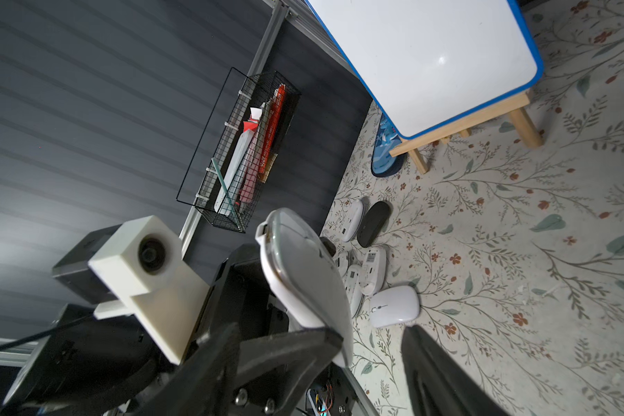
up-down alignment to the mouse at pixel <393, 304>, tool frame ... 25 cm down
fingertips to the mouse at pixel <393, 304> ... 37 cm
